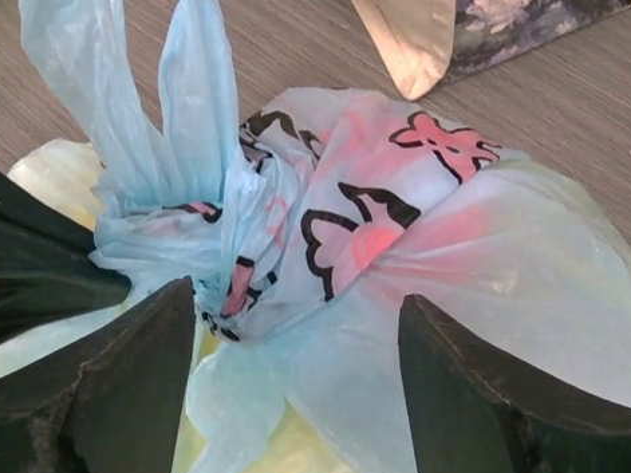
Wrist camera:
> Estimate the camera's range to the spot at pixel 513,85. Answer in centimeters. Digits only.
35
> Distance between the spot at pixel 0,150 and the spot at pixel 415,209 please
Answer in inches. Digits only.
11
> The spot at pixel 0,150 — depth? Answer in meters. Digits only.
0.36
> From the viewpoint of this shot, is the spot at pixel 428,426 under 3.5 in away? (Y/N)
N
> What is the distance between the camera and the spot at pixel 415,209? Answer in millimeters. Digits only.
187
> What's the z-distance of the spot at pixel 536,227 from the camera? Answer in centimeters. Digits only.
20
